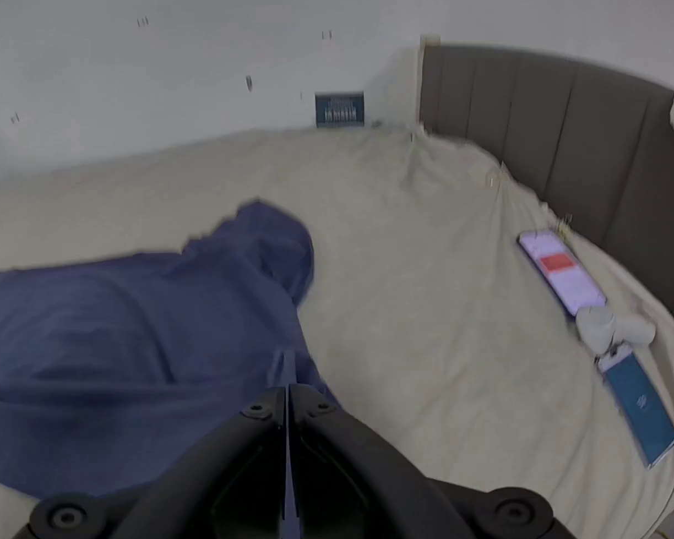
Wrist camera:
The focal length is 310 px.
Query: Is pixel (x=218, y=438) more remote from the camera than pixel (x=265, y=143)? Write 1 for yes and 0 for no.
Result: 0
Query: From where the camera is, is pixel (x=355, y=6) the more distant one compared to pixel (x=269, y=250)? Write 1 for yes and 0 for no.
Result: 1
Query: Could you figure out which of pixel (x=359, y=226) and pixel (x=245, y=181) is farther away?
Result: pixel (x=245, y=181)
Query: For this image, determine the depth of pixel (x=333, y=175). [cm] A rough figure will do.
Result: 62 centimetres
